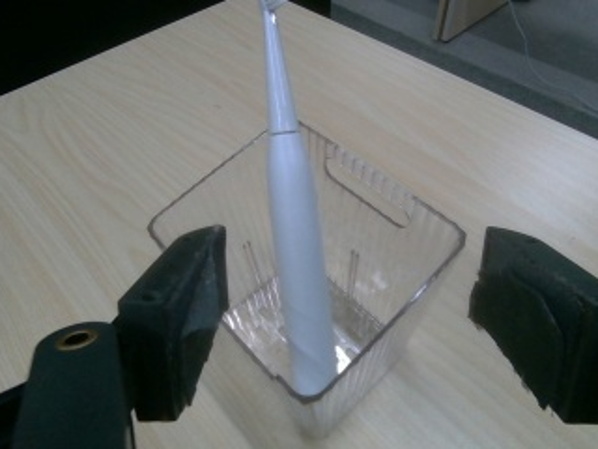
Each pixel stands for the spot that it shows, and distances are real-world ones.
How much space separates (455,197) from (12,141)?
0.407m

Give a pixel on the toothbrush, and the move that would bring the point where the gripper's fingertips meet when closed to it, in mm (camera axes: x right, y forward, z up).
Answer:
[294, 232], offset (-15, 83, 2)

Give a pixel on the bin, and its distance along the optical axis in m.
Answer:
(441, 229), 0.165 m

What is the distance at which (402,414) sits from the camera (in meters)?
0.226

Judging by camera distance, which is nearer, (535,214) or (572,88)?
(535,214)

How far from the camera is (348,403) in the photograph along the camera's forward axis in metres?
0.194

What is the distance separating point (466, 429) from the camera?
21.9 centimetres

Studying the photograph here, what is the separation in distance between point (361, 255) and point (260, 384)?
0.089 metres

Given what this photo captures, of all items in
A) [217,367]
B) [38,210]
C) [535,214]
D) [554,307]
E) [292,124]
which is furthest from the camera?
[38,210]

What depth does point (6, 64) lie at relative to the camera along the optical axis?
0.499 m

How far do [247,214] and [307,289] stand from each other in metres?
0.059

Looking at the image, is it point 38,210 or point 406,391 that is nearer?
point 406,391

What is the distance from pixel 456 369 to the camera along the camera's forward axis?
23.9 centimetres

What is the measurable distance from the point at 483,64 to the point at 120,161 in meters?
1.511

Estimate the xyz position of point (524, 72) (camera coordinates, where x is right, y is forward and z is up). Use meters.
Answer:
(0.828, 1.451, 0.560)

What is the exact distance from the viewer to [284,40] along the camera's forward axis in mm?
479

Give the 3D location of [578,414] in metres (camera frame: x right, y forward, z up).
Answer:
(0.048, 0.068, -0.033)

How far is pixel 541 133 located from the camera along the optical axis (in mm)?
359

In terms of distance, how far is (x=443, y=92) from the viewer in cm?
40.2
